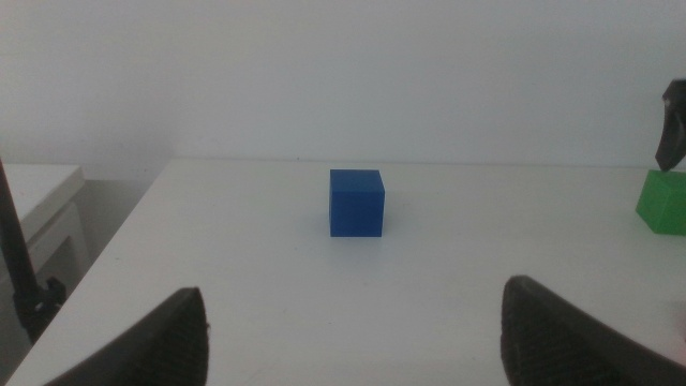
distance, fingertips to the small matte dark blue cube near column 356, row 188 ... 356 millimetres.
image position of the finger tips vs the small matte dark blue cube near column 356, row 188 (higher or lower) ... Lower.
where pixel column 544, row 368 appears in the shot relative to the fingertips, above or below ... Below.
